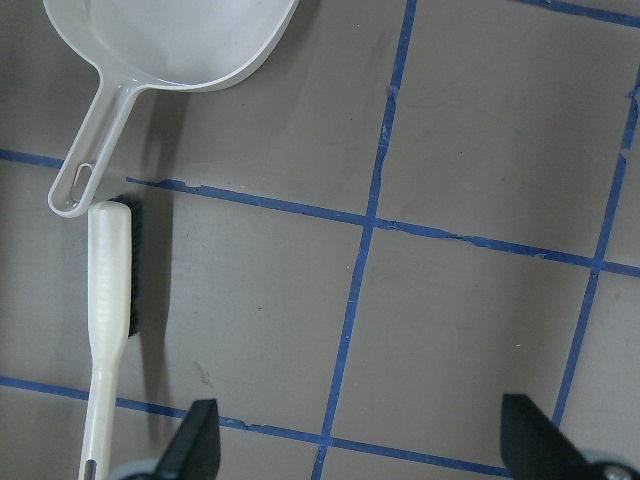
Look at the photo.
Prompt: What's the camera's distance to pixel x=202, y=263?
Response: Maybe 48.3 centimetres.

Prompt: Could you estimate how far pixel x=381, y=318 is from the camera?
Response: 48.9 centimetres or so.

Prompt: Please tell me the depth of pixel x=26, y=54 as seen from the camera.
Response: 46.1 centimetres or so.

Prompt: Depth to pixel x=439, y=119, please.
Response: About 46.6 centimetres.

